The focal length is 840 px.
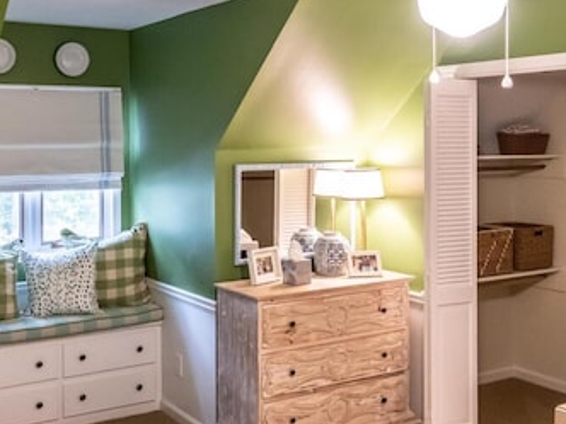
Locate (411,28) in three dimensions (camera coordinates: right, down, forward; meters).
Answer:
(0.65, -0.93, 4.33)

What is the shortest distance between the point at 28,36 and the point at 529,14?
9.30ft

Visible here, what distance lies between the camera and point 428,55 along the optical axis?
15.0 feet

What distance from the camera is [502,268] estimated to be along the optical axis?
5080mm

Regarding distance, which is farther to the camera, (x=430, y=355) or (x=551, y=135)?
(x=551, y=135)

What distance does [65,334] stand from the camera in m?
4.70

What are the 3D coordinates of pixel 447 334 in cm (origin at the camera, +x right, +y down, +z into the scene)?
(84, 63, 428)

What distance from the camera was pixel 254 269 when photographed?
4357 mm

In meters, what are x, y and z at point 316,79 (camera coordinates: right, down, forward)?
(0.17, -0.67, 4.31)

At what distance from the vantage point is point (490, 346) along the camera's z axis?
567 cm

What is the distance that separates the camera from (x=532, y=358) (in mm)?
5620

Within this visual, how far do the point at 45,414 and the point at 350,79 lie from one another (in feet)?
8.21

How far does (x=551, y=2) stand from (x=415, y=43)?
74 cm

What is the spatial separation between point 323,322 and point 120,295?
1.45 metres

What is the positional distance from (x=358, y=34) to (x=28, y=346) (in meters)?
2.43

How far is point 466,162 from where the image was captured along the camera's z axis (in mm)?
4294

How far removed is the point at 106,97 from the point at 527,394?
326 cm

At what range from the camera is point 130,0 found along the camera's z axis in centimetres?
428

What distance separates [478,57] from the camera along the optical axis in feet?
14.4

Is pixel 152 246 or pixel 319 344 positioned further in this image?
pixel 152 246
